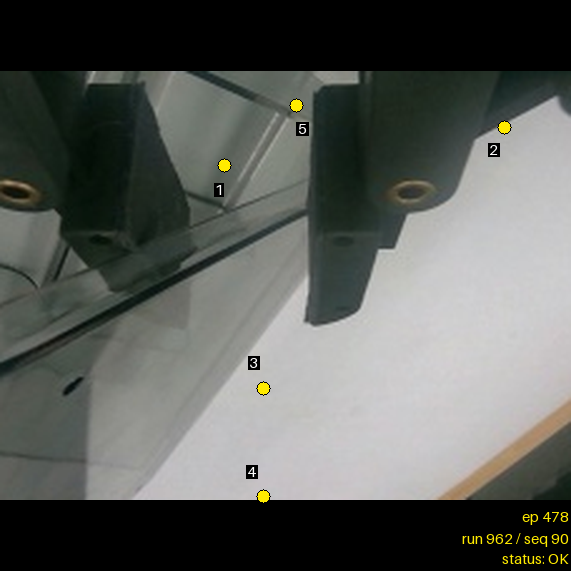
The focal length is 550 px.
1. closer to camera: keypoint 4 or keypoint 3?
keypoint 3
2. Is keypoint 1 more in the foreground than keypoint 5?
no
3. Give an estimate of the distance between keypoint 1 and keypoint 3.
15.0cm
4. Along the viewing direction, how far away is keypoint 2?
20.9cm
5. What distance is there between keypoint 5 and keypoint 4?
33.4cm
